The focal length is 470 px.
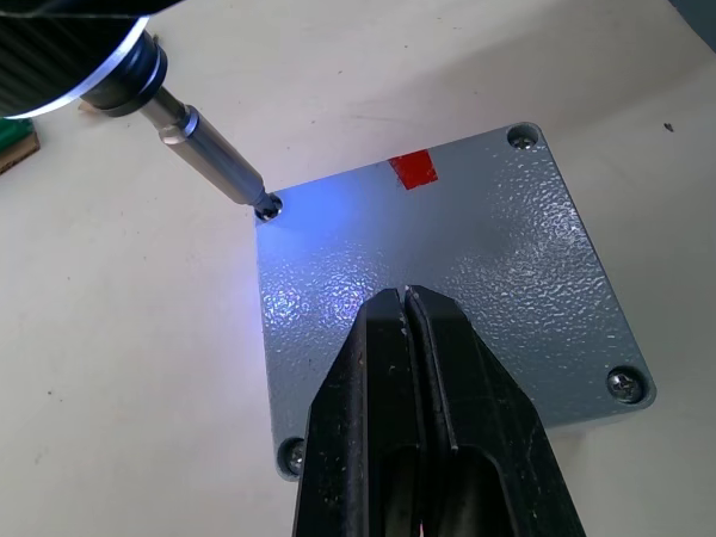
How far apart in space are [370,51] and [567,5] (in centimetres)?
8.9

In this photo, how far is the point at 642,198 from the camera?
0.525 feet

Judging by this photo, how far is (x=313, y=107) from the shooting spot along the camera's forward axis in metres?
0.205

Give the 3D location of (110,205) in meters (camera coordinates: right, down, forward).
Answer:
(-0.108, -0.027, 0.204)

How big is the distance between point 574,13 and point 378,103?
0.094 m

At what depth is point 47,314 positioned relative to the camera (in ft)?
0.610

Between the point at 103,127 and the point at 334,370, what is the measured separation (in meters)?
0.211

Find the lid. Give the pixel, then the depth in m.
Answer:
(476, 253), 0.106 m

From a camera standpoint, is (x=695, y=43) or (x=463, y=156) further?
(x=695, y=43)

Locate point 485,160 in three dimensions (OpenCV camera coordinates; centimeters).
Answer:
(3.2, -2.7, 11.7)

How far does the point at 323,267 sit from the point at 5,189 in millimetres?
197

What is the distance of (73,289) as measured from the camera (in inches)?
7.43

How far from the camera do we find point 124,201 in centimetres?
20.3

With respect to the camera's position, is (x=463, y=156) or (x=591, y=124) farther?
(x=591, y=124)

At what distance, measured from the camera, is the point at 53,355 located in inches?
7.00

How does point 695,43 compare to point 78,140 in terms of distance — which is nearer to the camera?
point 695,43

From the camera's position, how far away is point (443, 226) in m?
0.111

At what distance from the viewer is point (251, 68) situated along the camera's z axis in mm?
222
